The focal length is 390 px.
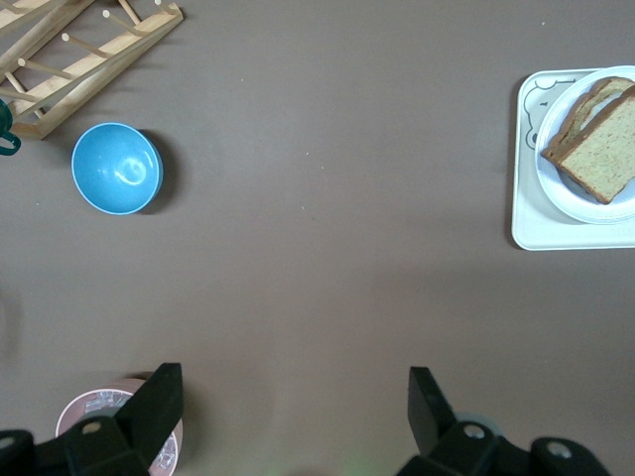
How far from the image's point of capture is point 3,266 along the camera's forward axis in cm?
65.8

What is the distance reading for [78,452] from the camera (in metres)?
0.10

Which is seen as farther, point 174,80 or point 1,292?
point 1,292

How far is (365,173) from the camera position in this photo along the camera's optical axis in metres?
0.60

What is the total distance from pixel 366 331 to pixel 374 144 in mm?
306

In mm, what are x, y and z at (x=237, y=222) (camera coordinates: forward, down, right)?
(625, -32, -135)

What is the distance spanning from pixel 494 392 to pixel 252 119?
0.61 meters

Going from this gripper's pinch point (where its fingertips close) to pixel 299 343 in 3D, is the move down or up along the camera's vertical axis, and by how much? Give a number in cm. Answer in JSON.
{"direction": "down", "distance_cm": 11.0}

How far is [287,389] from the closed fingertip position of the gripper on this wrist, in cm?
54.5

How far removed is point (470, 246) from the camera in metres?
0.61

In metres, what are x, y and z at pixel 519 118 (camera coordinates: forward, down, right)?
(0.577, -0.187, 0.300)

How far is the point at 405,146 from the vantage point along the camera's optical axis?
593 millimetres

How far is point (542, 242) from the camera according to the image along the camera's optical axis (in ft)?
1.99

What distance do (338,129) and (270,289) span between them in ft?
0.92

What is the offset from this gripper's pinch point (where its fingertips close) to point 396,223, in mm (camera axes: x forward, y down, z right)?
(449, -92, 131)

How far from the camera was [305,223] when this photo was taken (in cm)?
62.0

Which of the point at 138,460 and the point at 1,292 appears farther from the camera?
the point at 1,292

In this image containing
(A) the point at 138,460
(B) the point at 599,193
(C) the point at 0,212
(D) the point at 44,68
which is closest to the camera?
(A) the point at 138,460

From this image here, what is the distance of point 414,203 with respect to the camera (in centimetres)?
60.7

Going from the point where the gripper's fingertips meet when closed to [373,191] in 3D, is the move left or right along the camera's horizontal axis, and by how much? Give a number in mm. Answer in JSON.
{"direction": "right", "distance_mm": 94}

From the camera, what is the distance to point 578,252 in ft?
2.00

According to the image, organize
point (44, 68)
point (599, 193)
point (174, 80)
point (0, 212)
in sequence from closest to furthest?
1. point (44, 68)
2. point (599, 193)
3. point (174, 80)
4. point (0, 212)

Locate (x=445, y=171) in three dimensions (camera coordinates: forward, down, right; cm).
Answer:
(59.7, -11.1, 19.5)

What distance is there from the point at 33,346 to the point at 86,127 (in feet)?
1.32

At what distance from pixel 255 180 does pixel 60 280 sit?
38.5cm

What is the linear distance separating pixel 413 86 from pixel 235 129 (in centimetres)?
27.9

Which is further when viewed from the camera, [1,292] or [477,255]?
[1,292]
